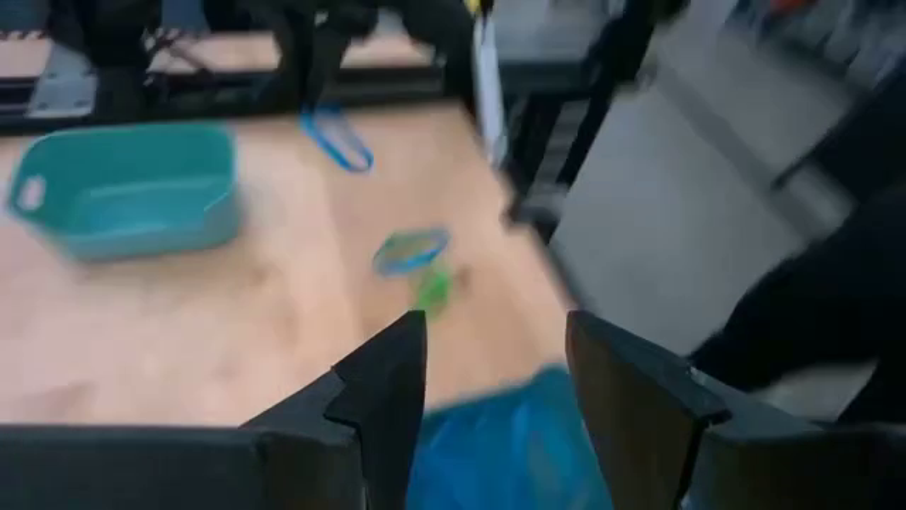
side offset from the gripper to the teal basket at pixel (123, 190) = left: 0.317 m
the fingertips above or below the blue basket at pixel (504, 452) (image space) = above
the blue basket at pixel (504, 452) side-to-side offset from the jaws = right: 0.022 m
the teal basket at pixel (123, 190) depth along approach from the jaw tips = 0.316 m
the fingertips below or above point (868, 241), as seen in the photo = below
